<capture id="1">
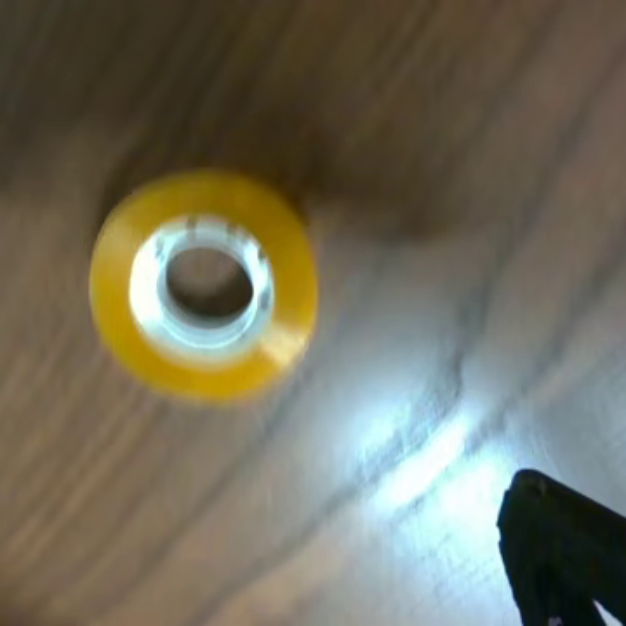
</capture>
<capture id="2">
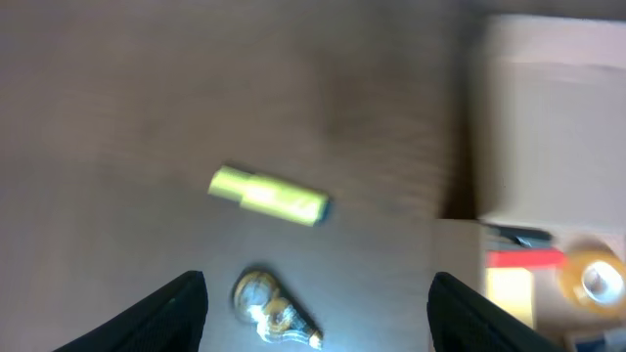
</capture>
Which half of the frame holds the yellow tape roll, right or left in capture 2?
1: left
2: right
2

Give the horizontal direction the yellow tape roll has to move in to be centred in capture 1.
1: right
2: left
1

